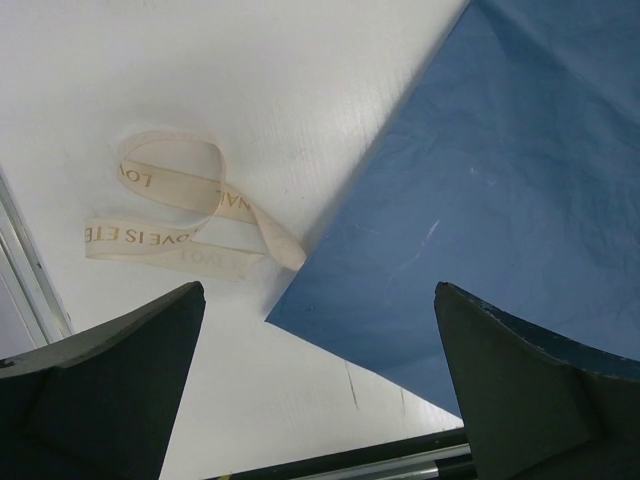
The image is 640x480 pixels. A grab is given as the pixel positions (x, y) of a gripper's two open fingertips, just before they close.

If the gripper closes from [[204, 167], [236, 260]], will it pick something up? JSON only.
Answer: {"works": false, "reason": "slips"}

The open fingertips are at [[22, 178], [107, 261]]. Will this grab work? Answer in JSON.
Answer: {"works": false, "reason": "slips"}

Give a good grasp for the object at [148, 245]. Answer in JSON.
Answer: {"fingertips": [[128, 182], [158, 276]]}

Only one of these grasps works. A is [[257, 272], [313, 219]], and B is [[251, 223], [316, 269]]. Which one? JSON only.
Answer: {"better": "A", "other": "slips"}

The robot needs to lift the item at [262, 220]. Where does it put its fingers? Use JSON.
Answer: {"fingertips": [[254, 250], [299, 218]]}

